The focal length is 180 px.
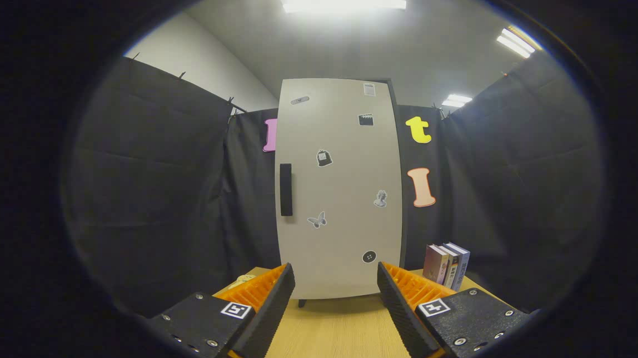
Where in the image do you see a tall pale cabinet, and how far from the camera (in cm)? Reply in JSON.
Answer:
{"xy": [339, 187], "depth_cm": 48.1}

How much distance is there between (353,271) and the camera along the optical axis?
0.449 metres

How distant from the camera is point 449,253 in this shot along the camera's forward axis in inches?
20.27

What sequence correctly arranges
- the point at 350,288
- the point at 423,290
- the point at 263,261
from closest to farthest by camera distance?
1. the point at 423,290
2. the point at 350,288
3. the point at 263,261

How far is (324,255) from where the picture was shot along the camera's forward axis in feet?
1.524

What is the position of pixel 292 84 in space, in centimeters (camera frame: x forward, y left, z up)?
(52.6, 9.6, 36.2)

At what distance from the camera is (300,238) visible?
0.471 meters

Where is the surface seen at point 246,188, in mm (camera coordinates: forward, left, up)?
(1164, 492, -71)

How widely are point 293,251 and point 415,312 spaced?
0.452 meters

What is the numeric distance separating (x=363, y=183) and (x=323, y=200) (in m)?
0.119

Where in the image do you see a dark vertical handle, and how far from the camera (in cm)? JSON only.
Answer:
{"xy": [285, 189], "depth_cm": 47.0}

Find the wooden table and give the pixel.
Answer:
(333, 337)

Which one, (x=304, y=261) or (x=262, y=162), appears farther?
(x=262, y=162)

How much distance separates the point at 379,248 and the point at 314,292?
10.00 inches

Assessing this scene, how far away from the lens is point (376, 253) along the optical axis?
1.464ft

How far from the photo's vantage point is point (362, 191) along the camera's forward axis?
471 mm

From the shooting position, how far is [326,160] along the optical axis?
492 mm

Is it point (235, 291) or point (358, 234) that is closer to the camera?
point (235, 291)

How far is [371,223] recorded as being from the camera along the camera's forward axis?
0.459 m

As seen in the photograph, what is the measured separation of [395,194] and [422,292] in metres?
0.409
